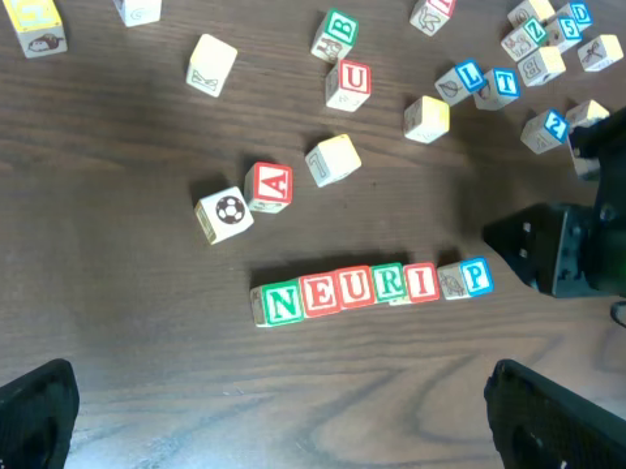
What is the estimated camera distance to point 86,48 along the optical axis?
0.313m

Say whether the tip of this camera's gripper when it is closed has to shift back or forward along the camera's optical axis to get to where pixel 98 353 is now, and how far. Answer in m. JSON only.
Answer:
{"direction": "forward", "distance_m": 0.178}

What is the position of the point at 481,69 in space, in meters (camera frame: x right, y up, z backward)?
(0.186, 0.183, -0.484)

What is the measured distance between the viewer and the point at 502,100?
454 mm

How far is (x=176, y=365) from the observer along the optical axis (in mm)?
291

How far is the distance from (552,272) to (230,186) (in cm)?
24.4

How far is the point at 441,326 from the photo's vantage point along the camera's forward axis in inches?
15.26

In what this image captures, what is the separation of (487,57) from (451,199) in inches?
7.41

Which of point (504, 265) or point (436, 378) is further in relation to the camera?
point (504, 265)

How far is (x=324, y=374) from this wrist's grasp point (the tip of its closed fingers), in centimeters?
25.2

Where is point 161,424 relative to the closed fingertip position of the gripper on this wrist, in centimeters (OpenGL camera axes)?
(-9.5, -9.5, -18.4)

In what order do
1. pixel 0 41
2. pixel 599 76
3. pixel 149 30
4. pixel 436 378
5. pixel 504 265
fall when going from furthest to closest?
pixel 599 76, pixel 504 265, pixel 436 378, pixel 149 30, pixel 0 41

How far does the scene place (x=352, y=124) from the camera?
0.397 meters

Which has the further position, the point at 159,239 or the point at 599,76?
the point at 599,76

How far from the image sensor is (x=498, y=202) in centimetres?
44.9

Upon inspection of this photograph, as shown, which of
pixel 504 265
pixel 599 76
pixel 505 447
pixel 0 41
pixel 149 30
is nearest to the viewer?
pixel 505 447

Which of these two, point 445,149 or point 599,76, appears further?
point 599,76

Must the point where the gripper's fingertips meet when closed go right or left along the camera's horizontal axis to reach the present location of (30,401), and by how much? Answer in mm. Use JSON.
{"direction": "left", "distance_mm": 45}

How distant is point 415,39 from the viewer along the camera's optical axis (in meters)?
0.453

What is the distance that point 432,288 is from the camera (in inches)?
14.00

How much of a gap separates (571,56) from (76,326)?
0.628m

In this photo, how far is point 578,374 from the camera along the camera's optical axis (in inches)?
17.37

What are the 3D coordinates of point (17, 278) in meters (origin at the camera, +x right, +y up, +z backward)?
(-0.195, -0.029, -0.262)

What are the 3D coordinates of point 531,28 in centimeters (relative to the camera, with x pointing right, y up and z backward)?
(23.9, 22.8, -48.4)

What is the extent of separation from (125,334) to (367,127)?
275 mm

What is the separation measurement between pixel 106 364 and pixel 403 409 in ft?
0.773

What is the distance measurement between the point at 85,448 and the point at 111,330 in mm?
75
